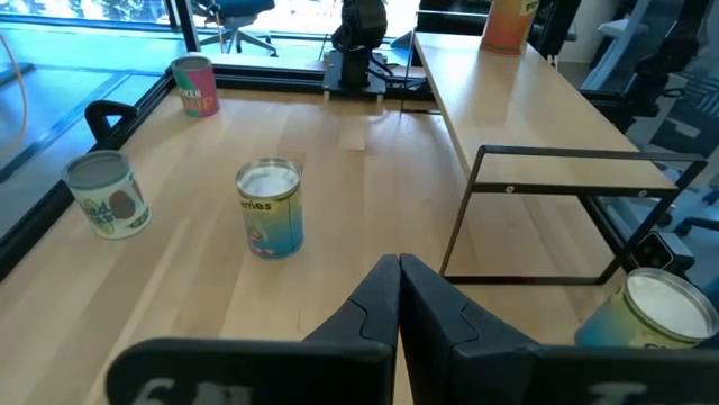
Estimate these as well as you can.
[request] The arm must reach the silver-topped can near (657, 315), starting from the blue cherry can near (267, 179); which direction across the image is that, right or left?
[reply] Right
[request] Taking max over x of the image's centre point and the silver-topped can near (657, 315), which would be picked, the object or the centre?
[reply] The object
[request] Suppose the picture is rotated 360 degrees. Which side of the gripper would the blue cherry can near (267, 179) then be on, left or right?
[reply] Left
